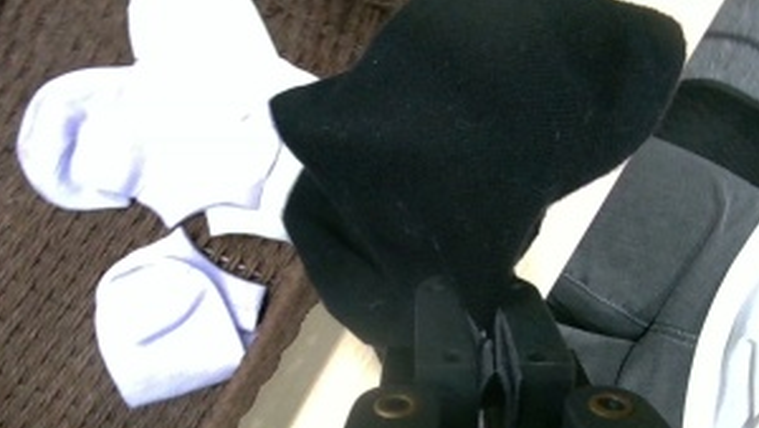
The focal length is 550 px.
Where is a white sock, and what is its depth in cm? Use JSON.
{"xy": [175, 307], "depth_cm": 33.2}
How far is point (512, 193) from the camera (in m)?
0.110
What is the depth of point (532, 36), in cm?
10.6
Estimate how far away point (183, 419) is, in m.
0.346
